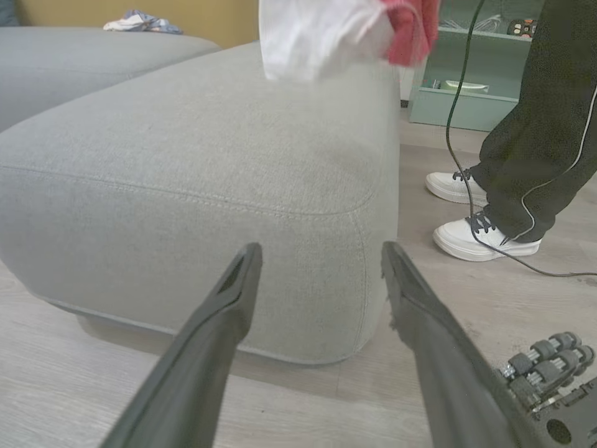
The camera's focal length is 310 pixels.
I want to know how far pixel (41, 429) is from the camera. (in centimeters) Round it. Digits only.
45

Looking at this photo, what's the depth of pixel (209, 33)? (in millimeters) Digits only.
1187

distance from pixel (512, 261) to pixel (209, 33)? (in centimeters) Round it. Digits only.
130

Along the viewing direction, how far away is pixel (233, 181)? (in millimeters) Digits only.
316

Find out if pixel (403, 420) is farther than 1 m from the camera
No.

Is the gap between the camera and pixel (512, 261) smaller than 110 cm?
Yes.

